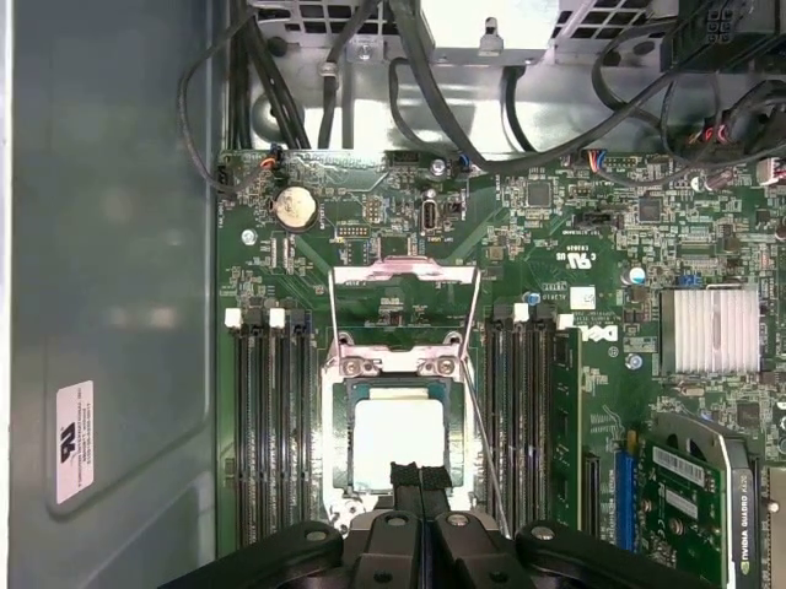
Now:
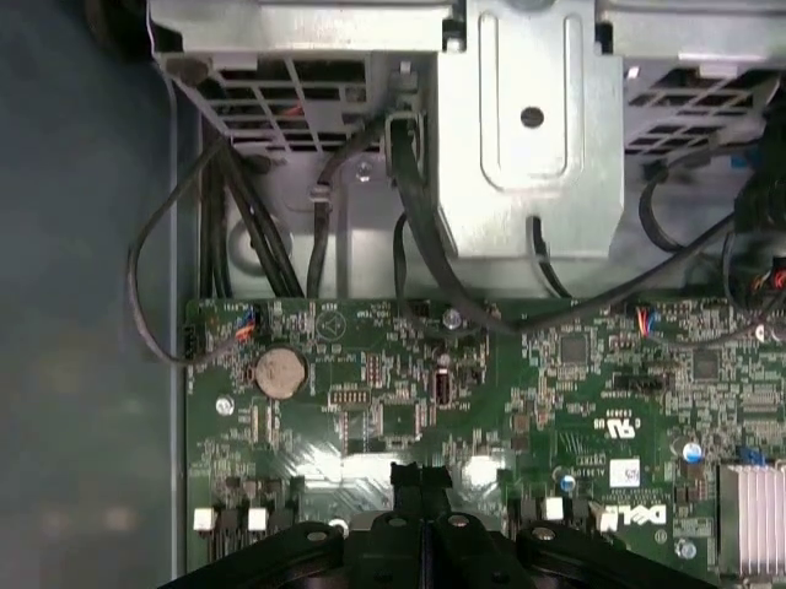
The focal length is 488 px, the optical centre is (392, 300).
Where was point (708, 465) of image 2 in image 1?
[652, 293]
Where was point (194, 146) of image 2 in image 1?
[223, 21]
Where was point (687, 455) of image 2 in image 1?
[634, 278]
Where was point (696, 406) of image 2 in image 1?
[642, 243]
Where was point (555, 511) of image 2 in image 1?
[522, 314]
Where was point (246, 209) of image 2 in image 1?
[267, 80]
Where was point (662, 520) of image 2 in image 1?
[614, 338]
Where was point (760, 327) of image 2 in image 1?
[695, 179]
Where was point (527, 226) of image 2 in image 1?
[486, 25]
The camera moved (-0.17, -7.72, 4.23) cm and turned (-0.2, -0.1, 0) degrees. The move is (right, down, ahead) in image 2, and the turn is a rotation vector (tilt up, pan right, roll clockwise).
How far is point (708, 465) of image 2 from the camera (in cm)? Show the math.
Match in image 1: (652, 293)
Lens distortion: small
Corrected for the turn = (652, 293) rotated by (0.2, 0.1, 0) degrees = (653, 291)
Shift in y = 291 − 465 = -174 px
Pixels from centre = 291 − 300 = -9 px
Depth = (focal length × move down − pixels from centre × move ahead) ÷ shift = (488 × (-7.72) − (-9) × 4.23) ÷ (-174) = (-3767.36 − (-38.07)) ÷ (-174) = -3729.29 ÷ (-174) = 21.4 cm
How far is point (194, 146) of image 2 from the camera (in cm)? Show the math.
Match in image 1: (223, 21)
Lens distortion: small
Corrected for the turn = (223, 21) rotated by (0.2, 0.1, 0) degrees = (224, 19)
Shift in y = 19 − 146 = -127 px
Pixels from centre = 19 − 300 = -281 px
Depth = (focal length × move down − pixels from centre × move ahead) ÷ shift = (488 × (-7.72) − (-281) × 4.23) ÷ (-127) = (-3767.36 − (-1188.63)) ÷ (-127) = -2578.73 ÷ (-127) = 20.3 cm
